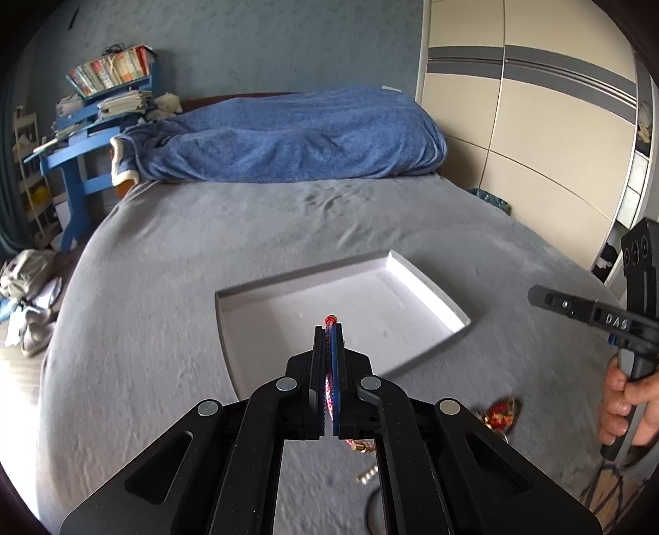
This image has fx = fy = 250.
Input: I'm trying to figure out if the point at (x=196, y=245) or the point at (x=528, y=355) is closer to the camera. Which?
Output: The nearer one is the point at (x=528, y=355).
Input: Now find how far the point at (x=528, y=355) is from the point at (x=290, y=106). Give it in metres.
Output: Approximately 1.198 meters.
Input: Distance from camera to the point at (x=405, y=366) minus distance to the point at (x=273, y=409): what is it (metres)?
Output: The point at (x=405, y=366) is farther by 0.191 meters.
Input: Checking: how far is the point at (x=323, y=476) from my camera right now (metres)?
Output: Roughly 0.175 meters from the viewpoint.
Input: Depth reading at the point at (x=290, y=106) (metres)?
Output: The depth is 0.954 meters.
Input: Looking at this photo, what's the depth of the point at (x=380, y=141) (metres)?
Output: Somewhere near 0.906 meters.
